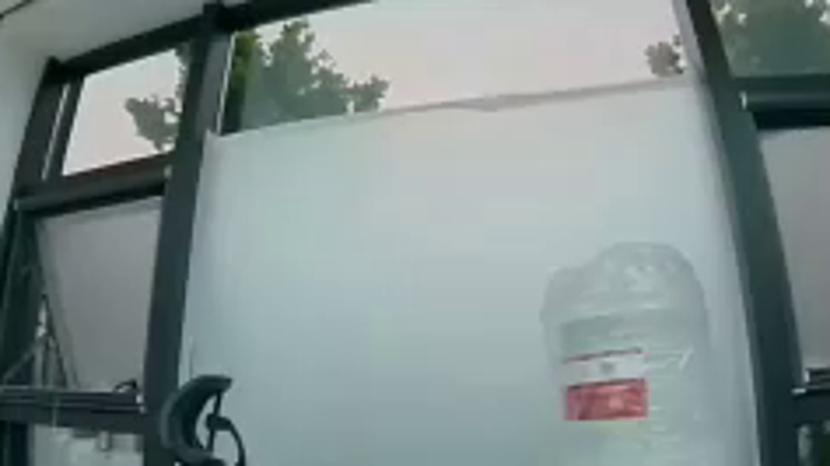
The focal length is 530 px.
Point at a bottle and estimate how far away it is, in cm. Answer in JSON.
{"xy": [625, 317], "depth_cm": 70.9}
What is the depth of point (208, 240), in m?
1.547
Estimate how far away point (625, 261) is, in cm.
74.3
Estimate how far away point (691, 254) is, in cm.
120.2
